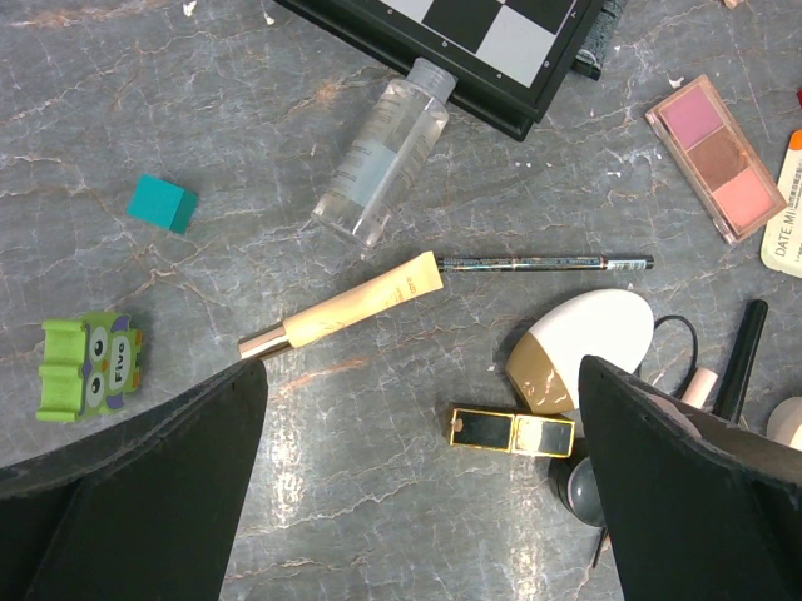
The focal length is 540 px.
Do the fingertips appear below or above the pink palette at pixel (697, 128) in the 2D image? Below
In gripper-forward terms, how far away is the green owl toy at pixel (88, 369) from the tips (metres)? 0.061 m
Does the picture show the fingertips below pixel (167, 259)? Yes
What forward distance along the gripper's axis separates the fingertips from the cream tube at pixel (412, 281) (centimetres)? 13.5 cm
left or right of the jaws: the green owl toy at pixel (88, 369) Left
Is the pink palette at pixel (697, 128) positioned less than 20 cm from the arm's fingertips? No
